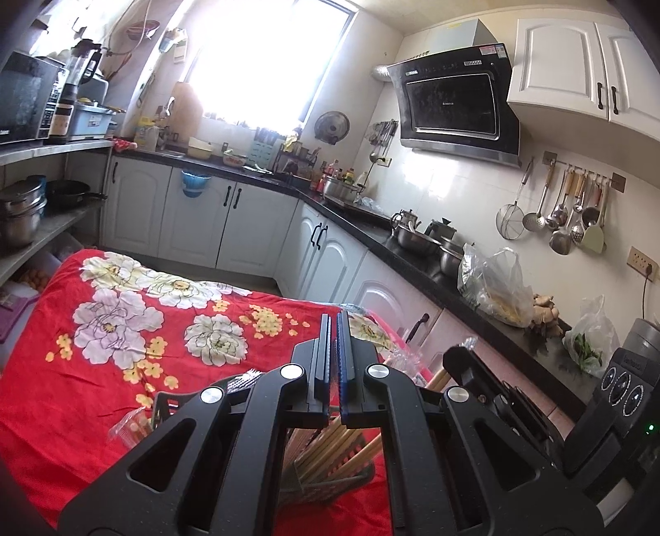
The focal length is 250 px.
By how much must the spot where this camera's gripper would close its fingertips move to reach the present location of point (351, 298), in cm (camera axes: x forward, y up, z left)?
(81.8, -9.9, -8.2)

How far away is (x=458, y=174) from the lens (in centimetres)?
120.9

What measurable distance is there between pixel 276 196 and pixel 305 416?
5.066 feet

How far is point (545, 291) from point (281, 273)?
1.49 meters

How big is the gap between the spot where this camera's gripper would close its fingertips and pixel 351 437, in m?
0.13

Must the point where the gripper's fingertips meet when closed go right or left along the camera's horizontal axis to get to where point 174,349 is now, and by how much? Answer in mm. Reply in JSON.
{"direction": "left", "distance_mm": 229}

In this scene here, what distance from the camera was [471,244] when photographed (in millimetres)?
1093

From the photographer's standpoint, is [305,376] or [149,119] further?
[149,119]

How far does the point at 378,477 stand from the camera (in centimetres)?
22.6

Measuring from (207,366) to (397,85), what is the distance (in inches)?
69.47

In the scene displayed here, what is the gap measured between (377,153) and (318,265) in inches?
46.53

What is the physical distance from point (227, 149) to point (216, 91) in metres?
0.54

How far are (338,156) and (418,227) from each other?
105.8 centimetres

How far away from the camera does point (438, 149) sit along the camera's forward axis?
1290mm

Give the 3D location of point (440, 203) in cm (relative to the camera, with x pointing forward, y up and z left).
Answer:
(130.1, 33.0, -61.8)

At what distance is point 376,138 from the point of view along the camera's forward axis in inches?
74.28

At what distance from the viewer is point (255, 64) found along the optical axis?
1.56 m

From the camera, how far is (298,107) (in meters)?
1.85

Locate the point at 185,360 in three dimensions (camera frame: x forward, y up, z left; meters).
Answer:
(0.305, -0.141, 0.208)

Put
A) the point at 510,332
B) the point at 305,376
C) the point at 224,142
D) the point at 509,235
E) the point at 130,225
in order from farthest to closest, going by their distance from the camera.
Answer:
the point at 224,142, the point at 130,225, the point at 509,235, the point at 510,332, the point at 305,376

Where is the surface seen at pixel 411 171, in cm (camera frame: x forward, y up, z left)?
(153.9, 60.3, -53.9)

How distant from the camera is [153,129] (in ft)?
4.09

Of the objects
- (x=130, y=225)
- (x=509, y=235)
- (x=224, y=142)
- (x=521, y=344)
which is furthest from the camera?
(x=224, y=142)

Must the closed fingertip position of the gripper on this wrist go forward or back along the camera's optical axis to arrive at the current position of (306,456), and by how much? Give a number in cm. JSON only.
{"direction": "forward", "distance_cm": 6.2}

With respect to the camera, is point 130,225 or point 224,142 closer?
point 130,225

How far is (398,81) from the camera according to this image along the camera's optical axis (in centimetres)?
128.9

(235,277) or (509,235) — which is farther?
(235,277)
